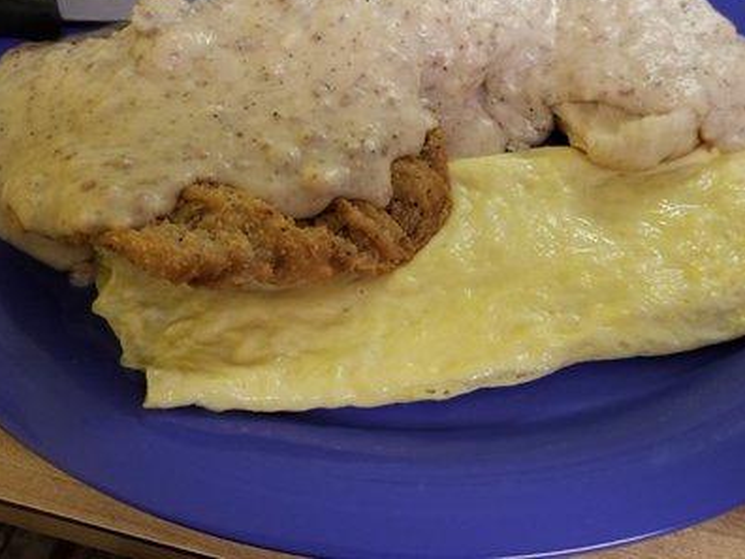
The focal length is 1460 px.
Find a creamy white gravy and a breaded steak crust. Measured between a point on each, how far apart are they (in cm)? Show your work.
Creamy white gravy: pixel (343, 79), depth ≈ 46.6 cm
Breaded steak crust: pixel (288, 243), depth ≈ 44.2 cm
Gap across the image ≈ 5.3 cm
Depth gap = 46.6 − 44.2 = 2.4 cm
Straight-line distance = √(gap across the image² + depth gap²) = √(5.3² + 2.4²) = 5.8 cm
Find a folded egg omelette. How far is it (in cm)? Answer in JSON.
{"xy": [512, 287], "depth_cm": 47.7}
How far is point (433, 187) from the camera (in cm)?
47.0
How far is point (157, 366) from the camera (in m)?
0.45
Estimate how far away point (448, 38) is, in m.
0.48
